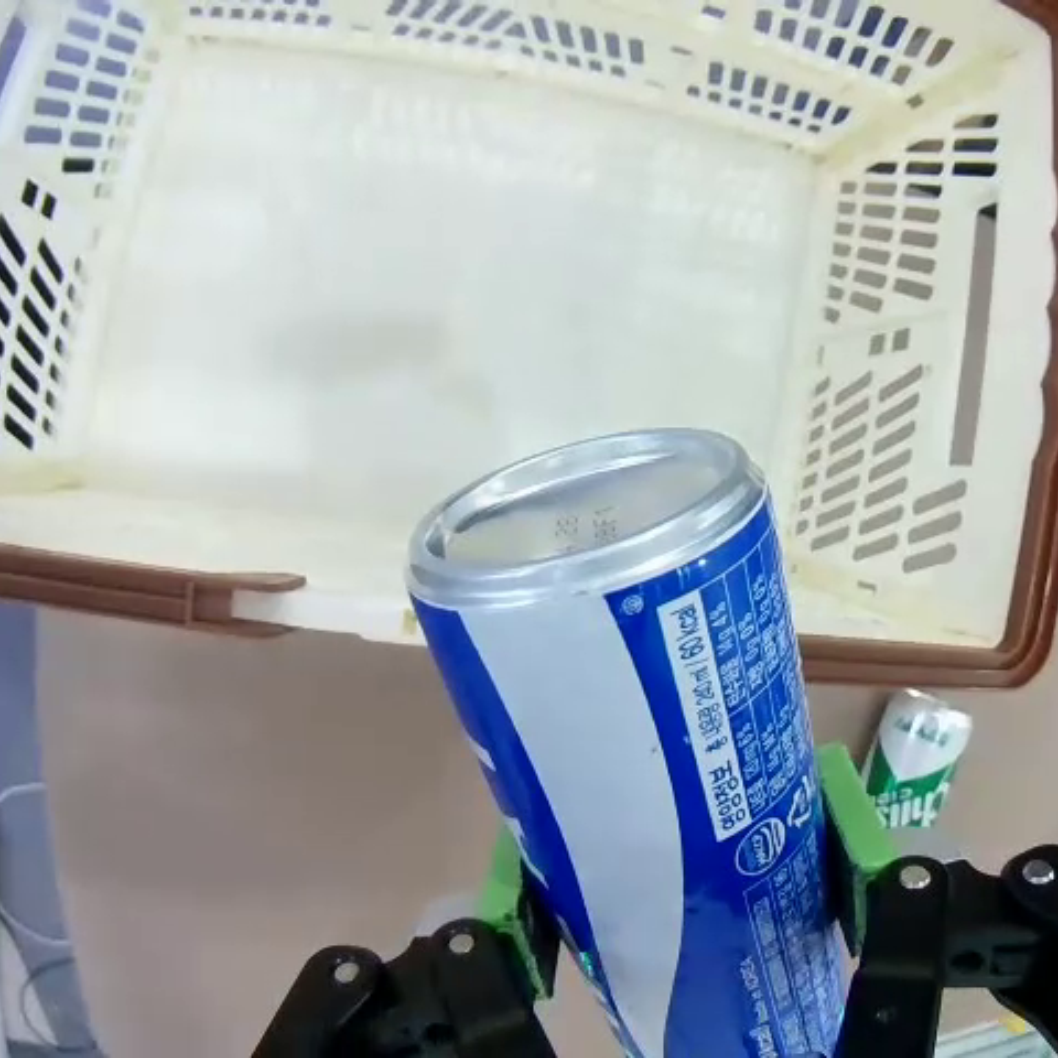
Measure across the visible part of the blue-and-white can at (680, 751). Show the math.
True size ≈ 4.5 cm
Edges: (490, 787), (809, 728)
Apparent size = sqrt((809 - 490)^2 + (787 - 728)^2) = 324 px
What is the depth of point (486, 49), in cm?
32.4
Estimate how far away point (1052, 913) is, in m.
0.091
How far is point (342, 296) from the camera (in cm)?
34.3
